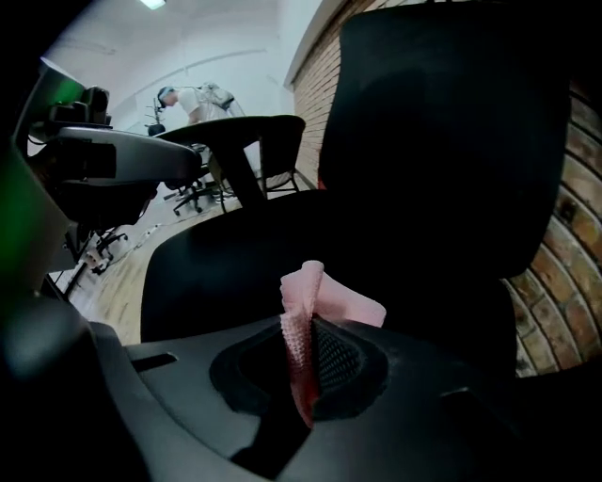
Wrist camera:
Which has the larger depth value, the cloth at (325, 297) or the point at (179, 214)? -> The point at (179, 214)
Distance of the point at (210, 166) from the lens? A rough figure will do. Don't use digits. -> Five hundred twenty-nine millimetres
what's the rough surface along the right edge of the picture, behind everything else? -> it's a brick wall.
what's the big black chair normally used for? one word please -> sitting
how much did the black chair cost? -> i can't tell the chair's price from a photo.
